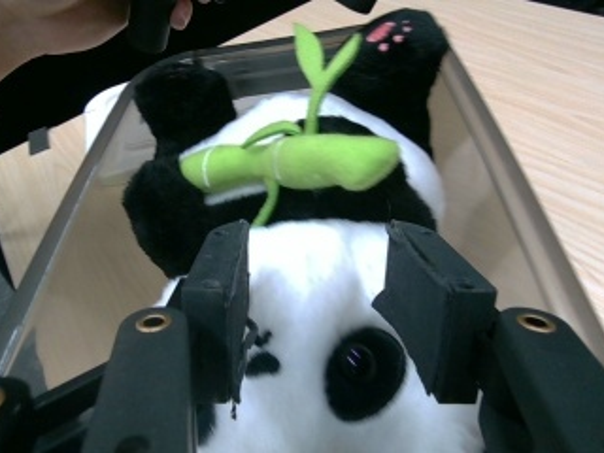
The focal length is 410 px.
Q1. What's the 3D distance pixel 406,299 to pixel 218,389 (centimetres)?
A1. 4.2 cm

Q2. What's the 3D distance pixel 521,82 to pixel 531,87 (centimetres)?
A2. 1.1 cm

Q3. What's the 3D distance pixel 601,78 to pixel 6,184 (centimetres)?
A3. 56.2 cm

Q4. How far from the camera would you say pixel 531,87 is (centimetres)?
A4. 37.9 cm

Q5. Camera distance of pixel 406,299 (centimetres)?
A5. 8.8 cm

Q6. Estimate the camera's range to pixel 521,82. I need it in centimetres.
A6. 38.6 cm

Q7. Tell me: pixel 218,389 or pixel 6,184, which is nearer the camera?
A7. Pixel 218,389

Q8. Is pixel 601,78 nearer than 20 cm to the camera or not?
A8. No

